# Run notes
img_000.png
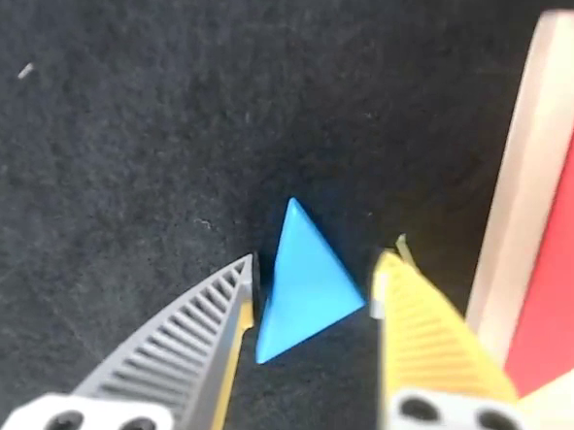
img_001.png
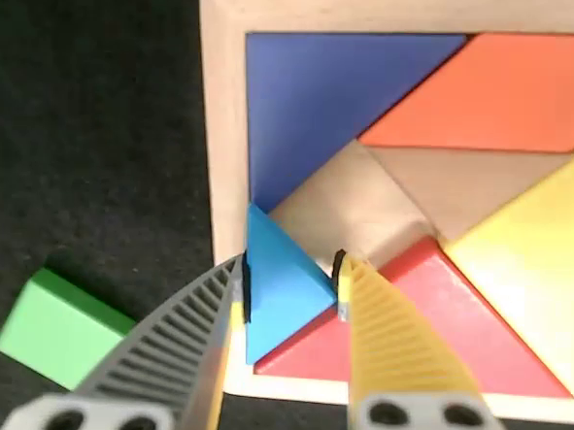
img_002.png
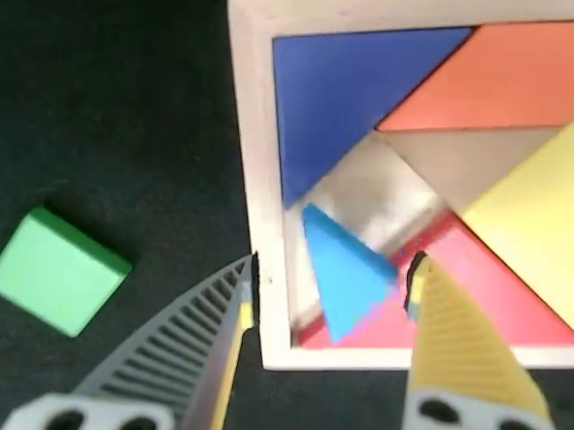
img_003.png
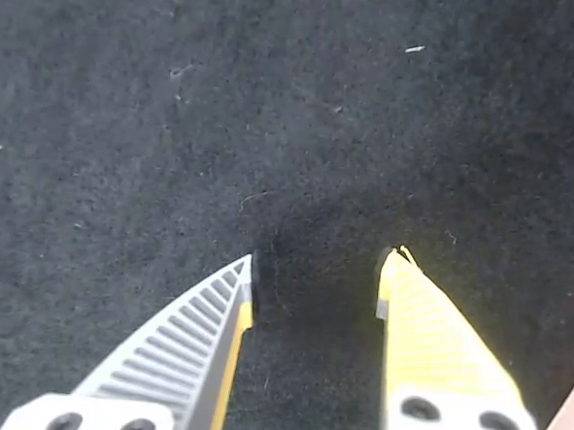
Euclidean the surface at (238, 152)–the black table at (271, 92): 2 centimeters
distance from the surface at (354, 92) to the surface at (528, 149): 5 centimeters
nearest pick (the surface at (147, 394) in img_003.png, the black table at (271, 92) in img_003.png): the surface at (147, 394) in img_003.png
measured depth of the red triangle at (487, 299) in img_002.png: 15 centimeters
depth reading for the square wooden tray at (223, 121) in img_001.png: 11 centimeters
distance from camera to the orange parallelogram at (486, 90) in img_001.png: 10 centimeters
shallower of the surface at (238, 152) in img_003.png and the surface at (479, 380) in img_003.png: the surface at (479, 380) in img_003.png
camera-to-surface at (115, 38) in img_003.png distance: 11 centimeters
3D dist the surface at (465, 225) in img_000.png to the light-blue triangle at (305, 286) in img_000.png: 4 centimeters
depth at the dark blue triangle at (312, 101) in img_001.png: 11 centimeters
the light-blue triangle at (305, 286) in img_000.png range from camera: 11 centimeters
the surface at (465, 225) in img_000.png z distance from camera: 12 centimeters
